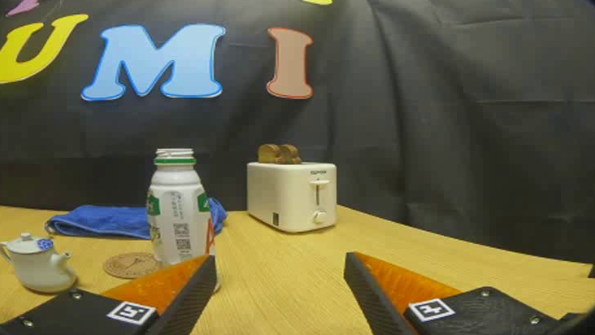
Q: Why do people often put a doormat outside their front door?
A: To wipe dirt off shoes
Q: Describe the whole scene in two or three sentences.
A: A light wooden table holds a small teapot, a round coaster, a white bottle with green markings, a blue cloth and a white toaster with bread in it. Behind it hangs a wrinkled dark cloth with large colorful letters. Two gripper fingers with orange inner surfaces reach in from the bottom of the view.
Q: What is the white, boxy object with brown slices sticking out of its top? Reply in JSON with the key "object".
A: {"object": "toaster"}
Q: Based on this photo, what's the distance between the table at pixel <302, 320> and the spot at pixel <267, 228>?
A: Looks like 30.4 cm.
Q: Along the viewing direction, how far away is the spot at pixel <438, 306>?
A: It's about 6.9 cm away.
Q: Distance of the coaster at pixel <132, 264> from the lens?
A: Estimated at 24.8 cm.
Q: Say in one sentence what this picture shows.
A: A robot gripper's view of a wooden table holding several household items in front of a dark cloth backdrop with colorful letters on it.
